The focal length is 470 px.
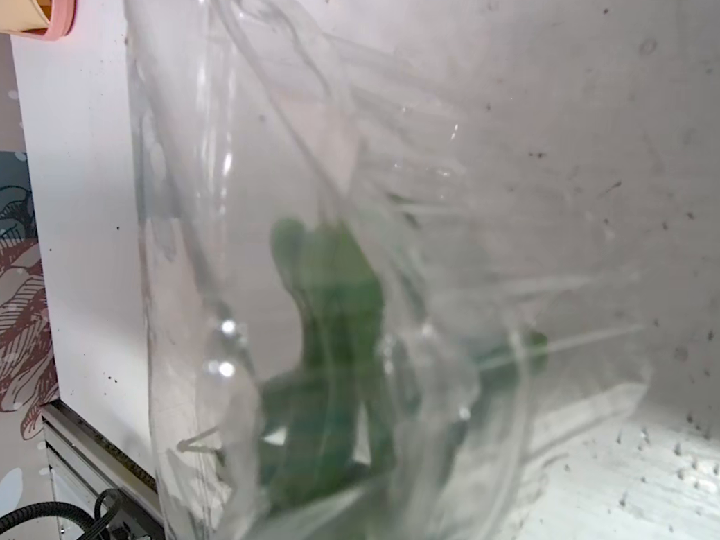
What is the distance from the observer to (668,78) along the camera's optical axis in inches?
4.42

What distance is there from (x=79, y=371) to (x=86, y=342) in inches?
1.86

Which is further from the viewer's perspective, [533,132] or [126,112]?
[126,112]

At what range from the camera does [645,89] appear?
0.116 metres

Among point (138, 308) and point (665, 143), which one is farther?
point (138, 308)

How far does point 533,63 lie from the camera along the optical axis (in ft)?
0.449

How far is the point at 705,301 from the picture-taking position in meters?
0.110

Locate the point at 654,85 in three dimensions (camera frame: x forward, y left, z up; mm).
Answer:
(115, -76, 44)

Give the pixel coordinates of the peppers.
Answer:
(328, 313)

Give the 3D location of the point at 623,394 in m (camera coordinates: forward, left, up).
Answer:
(0.126, -0.077, -0.034)

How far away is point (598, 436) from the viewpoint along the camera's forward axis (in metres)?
0.132

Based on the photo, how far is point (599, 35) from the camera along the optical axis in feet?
0.403

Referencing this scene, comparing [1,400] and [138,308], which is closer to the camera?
[138,308]

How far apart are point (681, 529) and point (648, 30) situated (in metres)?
0.127

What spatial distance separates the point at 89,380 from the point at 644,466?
1.566 ft

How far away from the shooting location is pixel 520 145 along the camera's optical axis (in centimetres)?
14.2

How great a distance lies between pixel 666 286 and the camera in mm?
116

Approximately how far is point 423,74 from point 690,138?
0.287 feet
